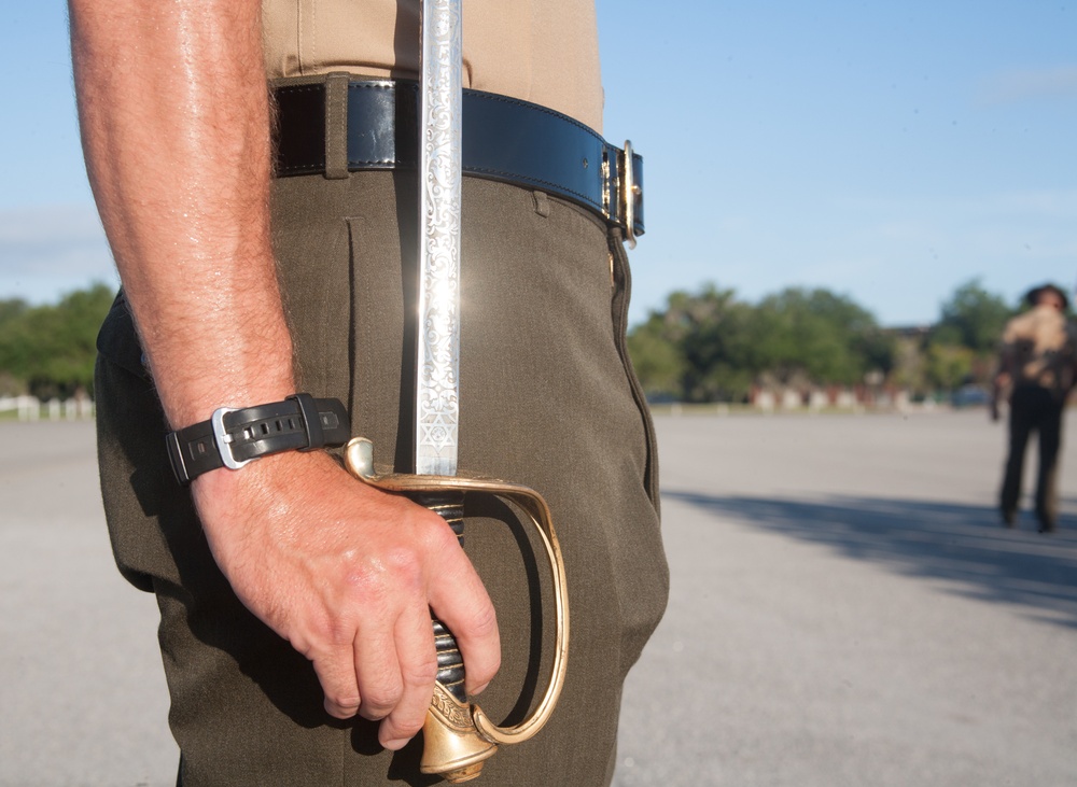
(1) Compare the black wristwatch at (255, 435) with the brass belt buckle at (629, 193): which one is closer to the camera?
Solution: The black wristwatch
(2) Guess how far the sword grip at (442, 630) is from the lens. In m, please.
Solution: 0.721 meters
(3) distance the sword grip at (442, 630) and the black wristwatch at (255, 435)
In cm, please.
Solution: 12.0 centimeters
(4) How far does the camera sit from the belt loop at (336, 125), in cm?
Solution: 76.7 centimeters
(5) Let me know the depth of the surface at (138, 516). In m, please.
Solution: 0.773 meters
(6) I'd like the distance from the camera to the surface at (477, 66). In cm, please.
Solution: 79.9 centimeters
